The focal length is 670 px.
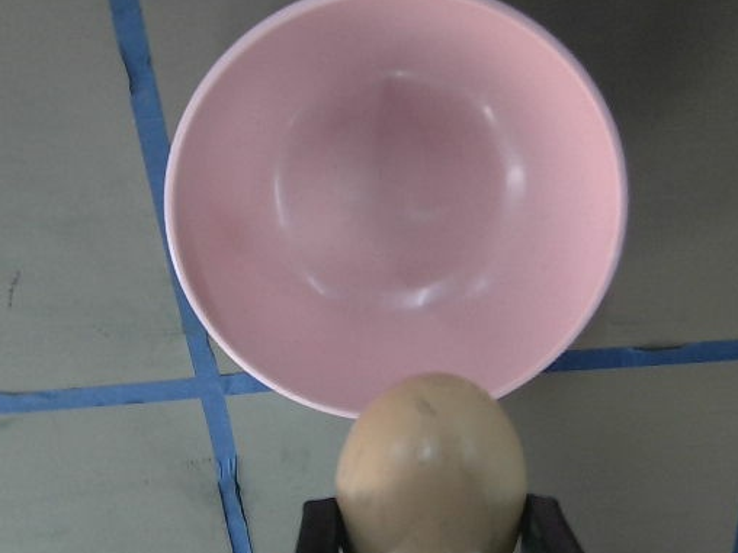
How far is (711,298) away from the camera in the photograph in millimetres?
263

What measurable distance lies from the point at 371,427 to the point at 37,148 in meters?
0.171

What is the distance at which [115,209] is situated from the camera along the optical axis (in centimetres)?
25.3

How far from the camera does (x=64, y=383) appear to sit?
0.282 meters

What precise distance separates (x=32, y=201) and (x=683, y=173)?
0.240 metres

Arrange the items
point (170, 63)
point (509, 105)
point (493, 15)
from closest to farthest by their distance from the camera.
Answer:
1. point (493, 15)
2. point (509, 105)
3. point (170, 63)

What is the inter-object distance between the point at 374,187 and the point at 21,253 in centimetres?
13.9

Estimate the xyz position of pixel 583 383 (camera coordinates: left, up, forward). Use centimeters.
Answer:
(-9.0, -4.5, 27.9)

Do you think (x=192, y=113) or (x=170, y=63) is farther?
(x=170, y=63)

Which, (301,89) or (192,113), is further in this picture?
(301,89)

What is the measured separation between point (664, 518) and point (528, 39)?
0.236m

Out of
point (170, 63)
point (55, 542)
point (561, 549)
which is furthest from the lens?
point (55, 542)

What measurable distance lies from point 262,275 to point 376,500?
0.358 ft

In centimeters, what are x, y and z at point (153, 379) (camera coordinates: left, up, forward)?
(9.0, -4.3, 28.1)

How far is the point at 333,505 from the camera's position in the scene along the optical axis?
154mm

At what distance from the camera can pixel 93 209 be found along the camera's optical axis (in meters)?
0.253

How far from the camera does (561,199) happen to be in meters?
0.214

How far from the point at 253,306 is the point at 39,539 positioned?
0.187 meters

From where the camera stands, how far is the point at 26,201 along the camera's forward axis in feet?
0.826

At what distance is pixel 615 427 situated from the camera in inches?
11.29

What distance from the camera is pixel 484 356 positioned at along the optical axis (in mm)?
227

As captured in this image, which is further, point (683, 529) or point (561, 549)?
point (683, 529)

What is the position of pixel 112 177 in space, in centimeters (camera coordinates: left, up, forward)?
(9.4, 3.6, 24.8)
